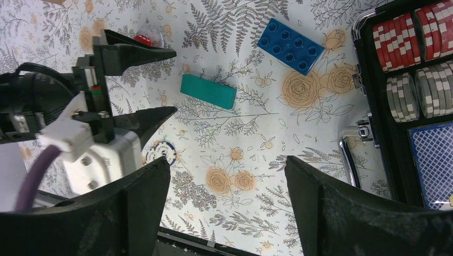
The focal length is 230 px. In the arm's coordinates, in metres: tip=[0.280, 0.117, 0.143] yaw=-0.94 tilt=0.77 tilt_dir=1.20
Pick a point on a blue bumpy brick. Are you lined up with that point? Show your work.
Blue bumpy brick: at (282, 42)
Where the gripper would land if it went straight down: (284, 119)
Gap right in the picture: about -0.003 m
Gap up in the picture: about 0.084 m
Picture right, in the arm's axes = (cos(yaw), sin(yaw)) = (cos(-0.94), sin(-0.94)) = (0.590, -0.808)
Picture up, in the arm's axes = (-sin(yaw), cos(yaw)) = (0.808, 0.590)
Move = gap right * picture right + gap up * picture up = -0.003 * (0.590, -0.808) + 0.084 * (0.808, 0.590) = (0.066, 0.052) m
New position = tip + move = (0.280, 0.117) + (0.066, 0.052) = (0.346, 0.169) m
Distance to move = sqrt(0.066^2 + 0.052^2) = 0.084 m
Lined up (within 0.02 m)? 0.084 >= 0.02, so no
